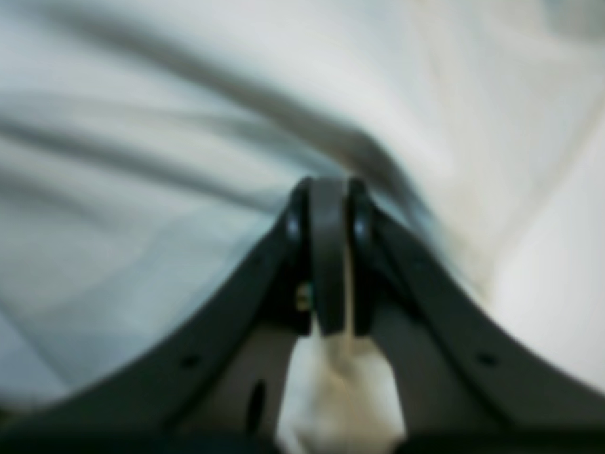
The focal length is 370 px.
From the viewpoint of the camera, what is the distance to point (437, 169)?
12.0cm

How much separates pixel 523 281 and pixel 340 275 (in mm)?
83

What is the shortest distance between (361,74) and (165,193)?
7.2cm

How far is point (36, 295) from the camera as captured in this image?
0.417 feet

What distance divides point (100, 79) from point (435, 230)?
11.4 centimetres

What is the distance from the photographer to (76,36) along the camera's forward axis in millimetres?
113

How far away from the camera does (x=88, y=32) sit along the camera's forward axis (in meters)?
0.113

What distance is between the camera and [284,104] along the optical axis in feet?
0.380

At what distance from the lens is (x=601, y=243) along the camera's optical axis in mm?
129

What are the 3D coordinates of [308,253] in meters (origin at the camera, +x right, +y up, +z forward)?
(0.002, -0.007, 0.096)

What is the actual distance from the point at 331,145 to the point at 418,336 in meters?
0.071

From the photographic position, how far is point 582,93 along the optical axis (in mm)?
118

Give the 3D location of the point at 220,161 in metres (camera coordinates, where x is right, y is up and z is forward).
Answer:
(-0.025, 0.020, 0.120)

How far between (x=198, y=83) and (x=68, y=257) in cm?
6.8

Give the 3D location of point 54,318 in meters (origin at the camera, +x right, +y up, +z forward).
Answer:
(-0.079, -0.030, 0.129)

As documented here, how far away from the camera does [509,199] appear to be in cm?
12.5

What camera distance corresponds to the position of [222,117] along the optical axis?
119 millimetres

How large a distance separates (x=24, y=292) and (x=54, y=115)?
57 millimetres
